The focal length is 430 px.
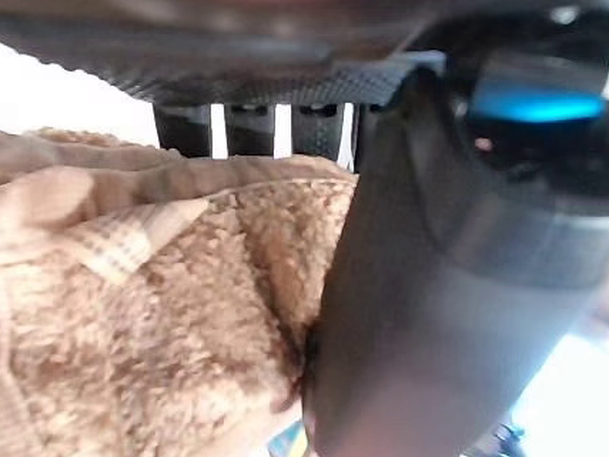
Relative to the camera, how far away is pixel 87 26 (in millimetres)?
52

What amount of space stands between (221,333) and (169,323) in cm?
1.0

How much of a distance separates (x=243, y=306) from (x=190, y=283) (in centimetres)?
1.1

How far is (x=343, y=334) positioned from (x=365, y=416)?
15 millimetres

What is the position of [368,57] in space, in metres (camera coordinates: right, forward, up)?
(0.009, 0.060, 0.024)

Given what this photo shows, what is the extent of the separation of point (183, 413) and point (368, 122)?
0.071m

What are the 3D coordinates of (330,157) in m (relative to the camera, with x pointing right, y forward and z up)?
(0.008, 0.131, 0.022)

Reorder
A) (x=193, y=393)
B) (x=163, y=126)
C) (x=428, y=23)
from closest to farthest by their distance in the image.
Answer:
1. (x=428, y=23)
2. (x=193, y=393)
3. (x=163, y=126)

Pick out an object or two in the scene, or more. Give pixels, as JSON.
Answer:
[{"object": "cloth", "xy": [43, 350]}]

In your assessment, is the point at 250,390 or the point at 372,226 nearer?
the point at 372,226

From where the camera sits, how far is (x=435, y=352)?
63 millimetres

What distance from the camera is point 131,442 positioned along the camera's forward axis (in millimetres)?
80

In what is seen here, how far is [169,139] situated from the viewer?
11.4 centimetres

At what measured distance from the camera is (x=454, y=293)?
0.057 meters

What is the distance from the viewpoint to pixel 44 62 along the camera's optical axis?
57 mm

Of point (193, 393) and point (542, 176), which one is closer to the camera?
point (542, 176)

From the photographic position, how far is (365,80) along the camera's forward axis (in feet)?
0.230

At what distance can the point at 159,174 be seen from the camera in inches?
3.72
